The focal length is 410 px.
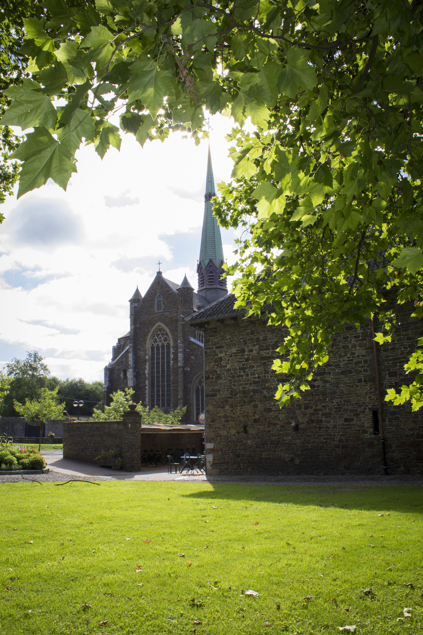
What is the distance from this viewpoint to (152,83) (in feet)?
5.66

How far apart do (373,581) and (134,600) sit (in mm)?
2363

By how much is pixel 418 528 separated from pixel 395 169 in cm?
551

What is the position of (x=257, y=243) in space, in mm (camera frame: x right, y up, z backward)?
(697, 1121, -6238)

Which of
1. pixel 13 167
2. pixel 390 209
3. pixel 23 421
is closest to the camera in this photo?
pixel 390 209

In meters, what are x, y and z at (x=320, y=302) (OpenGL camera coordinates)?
(1.28, 0.18, -4.85)

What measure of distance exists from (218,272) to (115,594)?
4665cm

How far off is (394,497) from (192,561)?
212 inches

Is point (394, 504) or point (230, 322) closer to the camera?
point (394, 504)

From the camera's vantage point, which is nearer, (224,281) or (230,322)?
(230,322)

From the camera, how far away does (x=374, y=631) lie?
328 cm

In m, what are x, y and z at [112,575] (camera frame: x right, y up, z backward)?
(-1.07, -2.77, -4.42)

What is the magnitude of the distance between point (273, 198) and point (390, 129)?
103 cm

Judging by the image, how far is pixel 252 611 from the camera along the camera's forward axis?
3.64 metres

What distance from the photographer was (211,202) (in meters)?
8.88

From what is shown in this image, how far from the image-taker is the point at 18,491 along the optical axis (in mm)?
10836

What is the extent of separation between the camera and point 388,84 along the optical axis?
2303 millimetres

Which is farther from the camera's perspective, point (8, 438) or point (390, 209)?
point (8, 438)

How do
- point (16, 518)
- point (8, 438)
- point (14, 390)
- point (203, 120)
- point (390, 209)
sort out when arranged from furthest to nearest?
1. point (14, 390)
2. point (8, 438)
3. point (16, 518)
4. point (390, 209)
5. point (203, 120)

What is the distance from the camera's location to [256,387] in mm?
14992

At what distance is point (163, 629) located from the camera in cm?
336

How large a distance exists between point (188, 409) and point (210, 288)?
16653 millimetres

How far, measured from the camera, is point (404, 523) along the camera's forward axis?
626 cm
